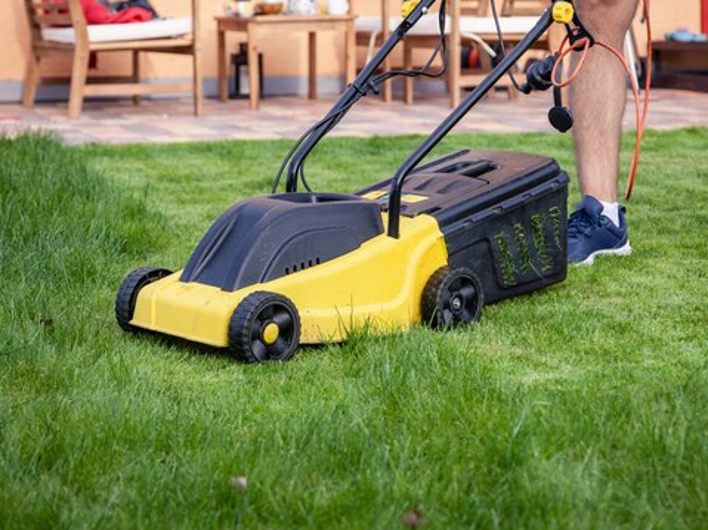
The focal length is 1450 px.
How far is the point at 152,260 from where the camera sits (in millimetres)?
3428

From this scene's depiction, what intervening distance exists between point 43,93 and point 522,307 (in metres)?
6.41

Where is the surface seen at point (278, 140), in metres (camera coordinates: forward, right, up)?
(6.03, -0.31, 0.52)

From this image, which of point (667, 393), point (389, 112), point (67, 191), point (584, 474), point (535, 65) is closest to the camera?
point (584, 474)

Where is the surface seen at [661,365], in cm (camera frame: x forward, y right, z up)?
(239, 51, -17)

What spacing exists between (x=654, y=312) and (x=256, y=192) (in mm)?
1980

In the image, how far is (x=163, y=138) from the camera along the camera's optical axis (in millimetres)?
6450

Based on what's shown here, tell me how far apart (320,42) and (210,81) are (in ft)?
2.58

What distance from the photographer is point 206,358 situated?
98.9 inches

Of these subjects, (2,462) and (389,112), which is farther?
(389,112)

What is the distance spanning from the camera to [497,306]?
2895 millimetres

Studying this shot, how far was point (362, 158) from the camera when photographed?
17.7 feet

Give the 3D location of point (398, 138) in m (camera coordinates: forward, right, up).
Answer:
(6.04, 0.19, 0.53)

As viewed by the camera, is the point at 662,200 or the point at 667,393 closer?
the point at 667,393

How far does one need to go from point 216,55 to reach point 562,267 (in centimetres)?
649

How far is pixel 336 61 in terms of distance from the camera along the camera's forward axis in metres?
9.51

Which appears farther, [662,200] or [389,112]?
[389,112]

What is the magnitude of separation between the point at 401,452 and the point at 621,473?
0.93ft

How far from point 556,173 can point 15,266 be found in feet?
3.83

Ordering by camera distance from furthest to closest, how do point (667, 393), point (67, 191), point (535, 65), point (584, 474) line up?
point (67, 191), point (535, 65), point (667, 393), point (584, 474)

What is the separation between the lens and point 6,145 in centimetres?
524

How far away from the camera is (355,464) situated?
1875 millimetres

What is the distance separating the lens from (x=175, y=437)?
1.96 metres
